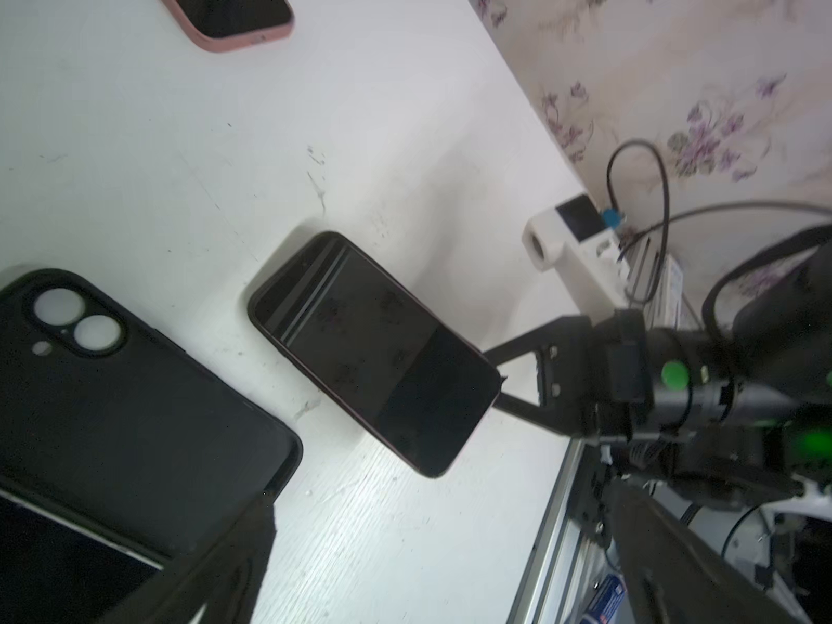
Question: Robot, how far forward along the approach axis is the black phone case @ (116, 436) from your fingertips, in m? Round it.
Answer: ~0.06m

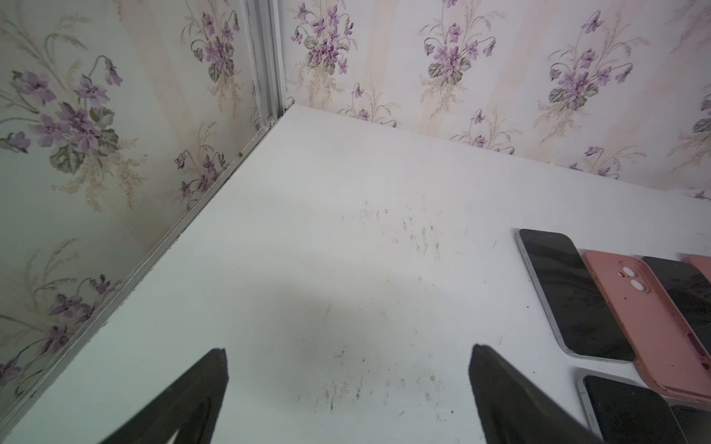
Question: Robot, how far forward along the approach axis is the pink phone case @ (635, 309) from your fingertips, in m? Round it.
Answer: ~0.15m

